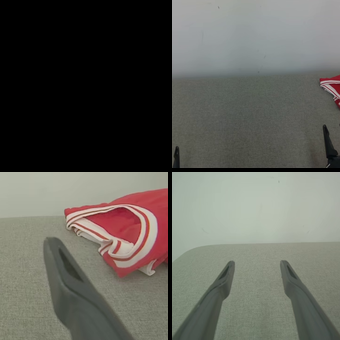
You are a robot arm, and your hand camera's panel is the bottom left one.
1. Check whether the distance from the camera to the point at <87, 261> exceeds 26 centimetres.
Yes
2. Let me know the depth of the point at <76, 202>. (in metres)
It's about 0.656 metres away.
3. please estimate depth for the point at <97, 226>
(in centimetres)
39.5 centimetres or so.
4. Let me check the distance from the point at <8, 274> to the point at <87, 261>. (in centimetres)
Roughly 10.1 centimetres in a straight line.
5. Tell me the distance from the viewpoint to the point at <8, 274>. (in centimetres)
Somewhere near 30.4 centimetres.
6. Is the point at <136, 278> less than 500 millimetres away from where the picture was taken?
Yes
